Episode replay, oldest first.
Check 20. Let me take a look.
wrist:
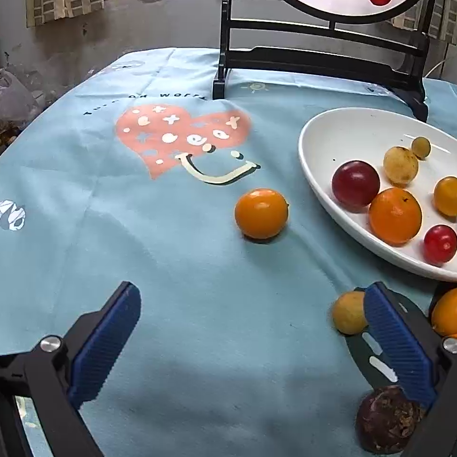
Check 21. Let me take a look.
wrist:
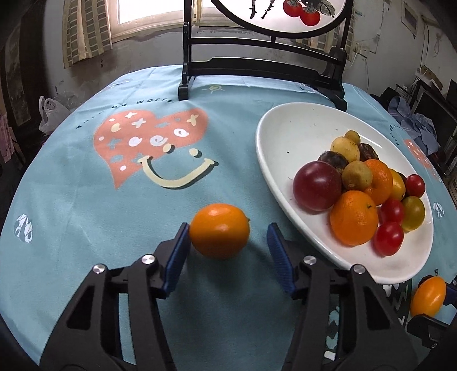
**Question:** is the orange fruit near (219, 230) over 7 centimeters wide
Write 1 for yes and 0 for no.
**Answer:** 0

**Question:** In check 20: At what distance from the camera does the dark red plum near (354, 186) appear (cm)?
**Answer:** 21.9 centimeters.

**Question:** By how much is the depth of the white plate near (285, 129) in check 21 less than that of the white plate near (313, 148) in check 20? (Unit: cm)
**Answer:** 7.9 centimeters.

